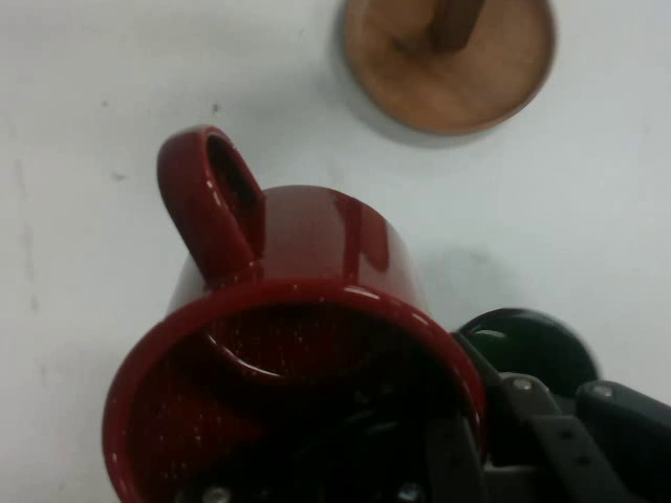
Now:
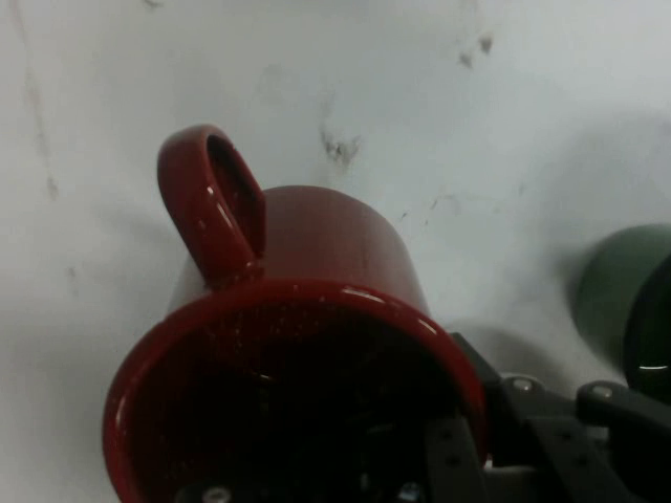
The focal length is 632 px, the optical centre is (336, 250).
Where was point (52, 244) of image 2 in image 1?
[31, 344]
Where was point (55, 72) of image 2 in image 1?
[48, 218]
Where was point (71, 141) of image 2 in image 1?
[55, 267]
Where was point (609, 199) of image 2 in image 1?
[447, 305]
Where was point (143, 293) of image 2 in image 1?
[97, 382]
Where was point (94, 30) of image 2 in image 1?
[81, 190]
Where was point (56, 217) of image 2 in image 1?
[36, 323]
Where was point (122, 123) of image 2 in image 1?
[94, 253]
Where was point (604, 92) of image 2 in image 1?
[436, 231]
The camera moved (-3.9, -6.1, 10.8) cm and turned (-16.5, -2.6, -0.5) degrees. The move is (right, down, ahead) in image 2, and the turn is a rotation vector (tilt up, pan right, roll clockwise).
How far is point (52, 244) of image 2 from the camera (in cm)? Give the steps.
Match in image 1: (31, 344)
Lens distortion: small
Corrected for the turn = (31, 344) rotated by (16.5, 2.6, 0.5) degrees = (66, 158)
Disparity in y = 158 − 244 = -86 px
Pixels from centre = 158 − 250 = -92 px
Depth = (focal length × move down − pixels from centre × move ahead) ÷ disparity = (632 × (-6.1) − (-92) × 10.8) ÷ (-86) = (-3855.2 − (-993.6)) ÷ (-86) = -2861.6 ÷ (-86) = 33.3 cm
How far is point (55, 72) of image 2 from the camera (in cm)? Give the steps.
Match in image 1: (48, 218)
Lens distortion: small
Corrected for the turn = (48, 218) rotated by (16.5, 2.6, 0.5) degrees = (68, 27)
Disparity in y = 27 − 72 = -45 px
Pixels from centre = 27 − 250 = -223 px
Depth = (focal length × move down − pixels from centre × move ahead) ÷ disparity = (632 × (-6.1) − (-223) × 10.8) ÷ (-45) = (-3855.2 − (-2408.4)) ÷ (-45) = -1446.8 ÷ (-45) = 32.2 cm
